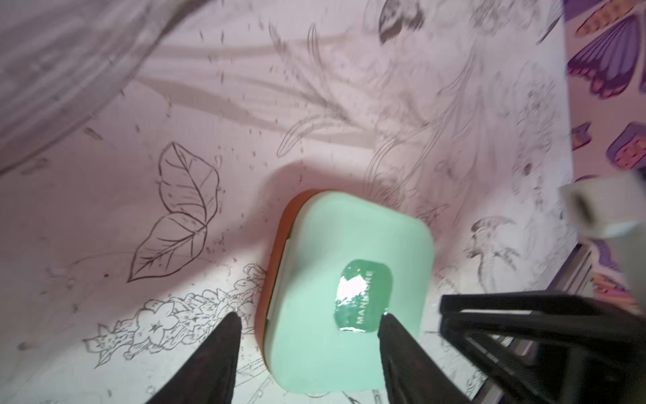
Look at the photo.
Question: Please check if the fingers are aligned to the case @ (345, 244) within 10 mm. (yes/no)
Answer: No

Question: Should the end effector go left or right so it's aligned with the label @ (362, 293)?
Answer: Right

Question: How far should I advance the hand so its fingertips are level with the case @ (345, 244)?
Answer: 4.4 cm

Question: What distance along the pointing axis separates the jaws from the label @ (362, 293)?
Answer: 3.7 cm

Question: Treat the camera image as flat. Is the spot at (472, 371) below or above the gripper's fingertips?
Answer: Below

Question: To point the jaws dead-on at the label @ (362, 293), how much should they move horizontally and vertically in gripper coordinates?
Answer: 3.1 cm right / 2.3 cm down

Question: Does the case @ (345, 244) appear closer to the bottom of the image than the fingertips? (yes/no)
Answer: No

